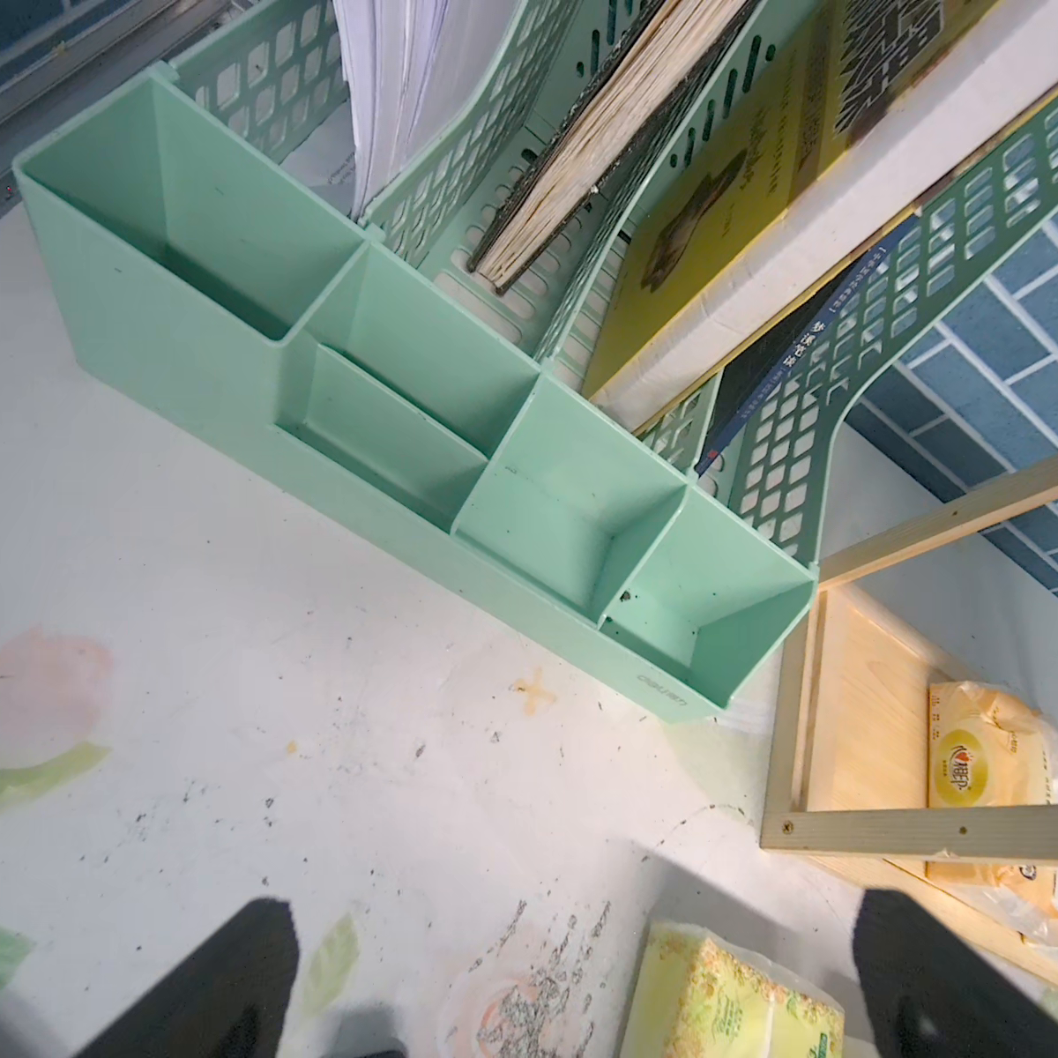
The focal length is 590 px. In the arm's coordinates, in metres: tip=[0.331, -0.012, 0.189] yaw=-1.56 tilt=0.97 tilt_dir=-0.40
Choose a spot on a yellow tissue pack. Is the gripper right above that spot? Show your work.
Yellow tissue pack: at (719, 1004)
Where the gripper would land: (350, 860)
Error right in the picture ≈ 0.146 m
Error up in the picture ≈ -0.054 m
Picture right, in the arm's axes = (cos(yaw), sin(yaw)) = (cos(-1.56), sin(-1.56)) = (0.011, -1.000)
Picture up, in the arm's axes = (-sin(yaw), cos(yaw)) = (1.000, 0.011)
Move = error right × picture right + error up × picture up = 0.146 × (0.011, -1.000) + (-0.054) × (1.000, 0.011) = (-0.052, -0.147) m
Goal = tip + move = (0.331, -0.012) + (-0.052, -0.147) = (0.279, -0.159) m
Distance to move = √((-0.052)² + (-0.147)²) = 0.156 m
Lined up (within 0.02 m)? 0.156 ≥ 0.02, so no
